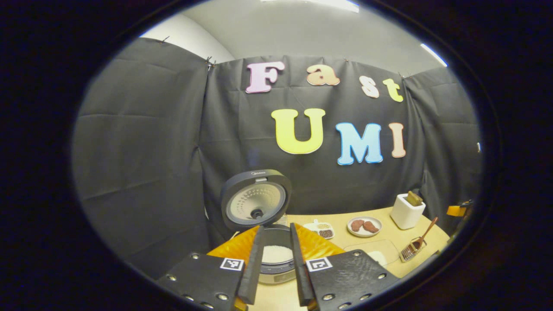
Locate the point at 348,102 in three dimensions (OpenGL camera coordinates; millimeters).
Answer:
(527, 486, -853)

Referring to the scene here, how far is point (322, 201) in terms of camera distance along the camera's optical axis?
93.7cm

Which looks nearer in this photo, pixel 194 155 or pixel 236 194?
pixel 236 194

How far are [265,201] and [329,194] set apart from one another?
2.081 feet

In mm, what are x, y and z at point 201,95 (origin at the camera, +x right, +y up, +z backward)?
(-627, 596, -889)

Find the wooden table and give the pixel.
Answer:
(389, 242)

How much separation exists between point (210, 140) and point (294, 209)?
85.5cm

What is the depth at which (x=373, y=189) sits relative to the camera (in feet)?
2.975

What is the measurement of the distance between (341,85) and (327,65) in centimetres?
24.7

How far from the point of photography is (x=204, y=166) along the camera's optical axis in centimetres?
92.9

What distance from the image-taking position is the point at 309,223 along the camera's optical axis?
733 millimetres

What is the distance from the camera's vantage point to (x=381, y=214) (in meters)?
0.707

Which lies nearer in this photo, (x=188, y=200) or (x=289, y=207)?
(x=188, y=200)

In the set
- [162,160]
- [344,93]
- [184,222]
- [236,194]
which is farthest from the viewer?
[344,93]

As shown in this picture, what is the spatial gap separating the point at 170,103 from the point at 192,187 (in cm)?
66.5

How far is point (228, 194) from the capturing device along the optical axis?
14.03 inches

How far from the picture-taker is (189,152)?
0.803 metres

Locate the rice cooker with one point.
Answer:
(276, 259)

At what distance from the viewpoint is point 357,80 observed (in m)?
0.821
